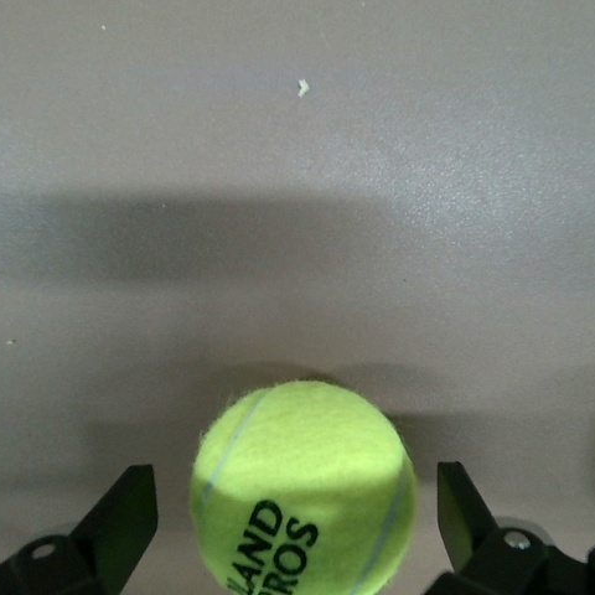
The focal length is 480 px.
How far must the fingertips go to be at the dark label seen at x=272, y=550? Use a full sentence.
Measured from the fingertips, the dark label seen at x=272, y=550 is 45 millimetres away.
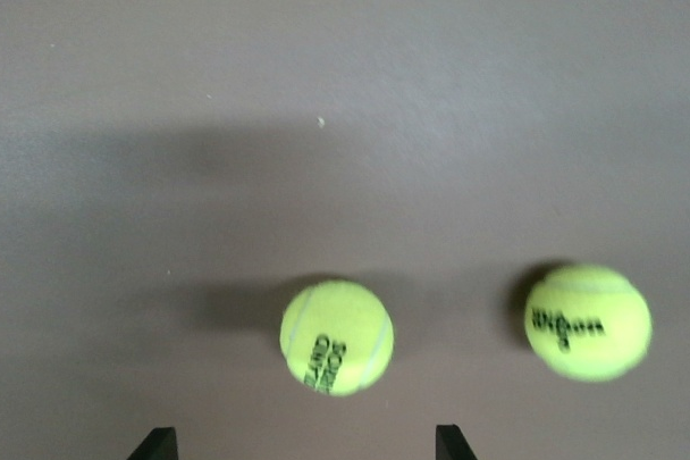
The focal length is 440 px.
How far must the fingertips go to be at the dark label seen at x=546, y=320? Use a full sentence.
Measured from the fingertips, the dark label seen at x=546, y=320 is 161 millimetres away.
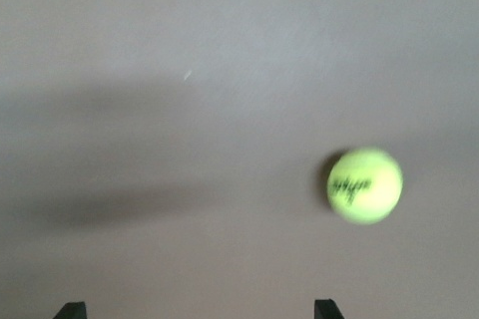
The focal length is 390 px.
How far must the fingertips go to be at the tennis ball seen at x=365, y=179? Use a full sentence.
Measured from the fingertips, the tennis ball seen at x=365, y=179 is 229 millimetres away.
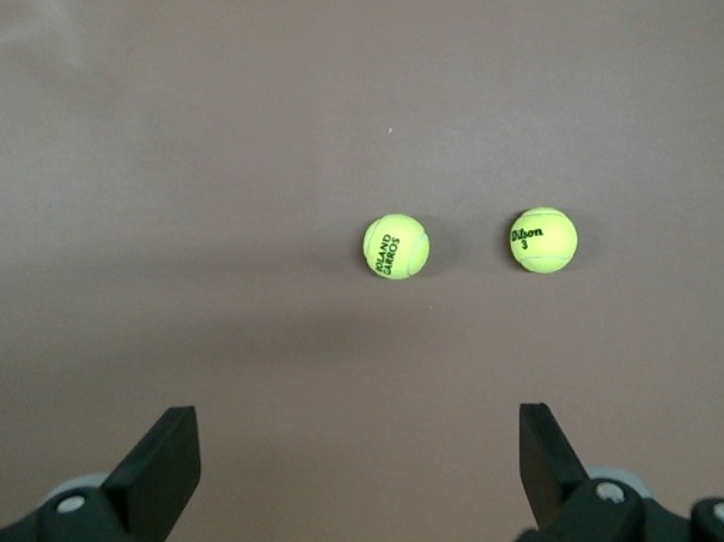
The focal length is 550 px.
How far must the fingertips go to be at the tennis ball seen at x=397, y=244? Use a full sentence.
Measured from the fingertips, the tennis ball seen at x=397, y=244 is 379 millimetres away.
